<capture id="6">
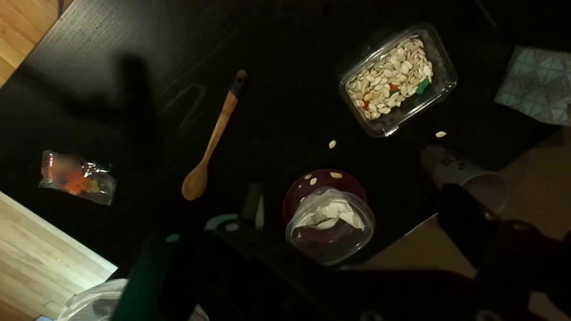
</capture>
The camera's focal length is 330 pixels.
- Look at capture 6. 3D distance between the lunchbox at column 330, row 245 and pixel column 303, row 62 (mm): 392
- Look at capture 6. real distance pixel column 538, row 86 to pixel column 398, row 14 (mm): 265
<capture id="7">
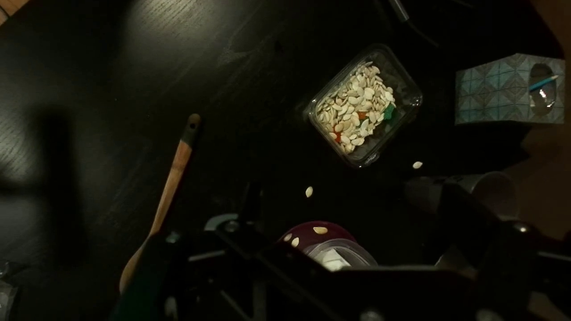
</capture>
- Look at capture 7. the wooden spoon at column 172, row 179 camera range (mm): 506
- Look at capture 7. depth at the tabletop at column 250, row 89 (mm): 542
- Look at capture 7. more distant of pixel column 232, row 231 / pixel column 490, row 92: pixel column 490, row 92
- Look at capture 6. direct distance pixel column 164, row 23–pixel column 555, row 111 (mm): 665
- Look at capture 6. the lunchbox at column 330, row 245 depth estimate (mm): 720
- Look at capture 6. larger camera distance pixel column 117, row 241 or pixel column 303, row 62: pixel column 117, row 241
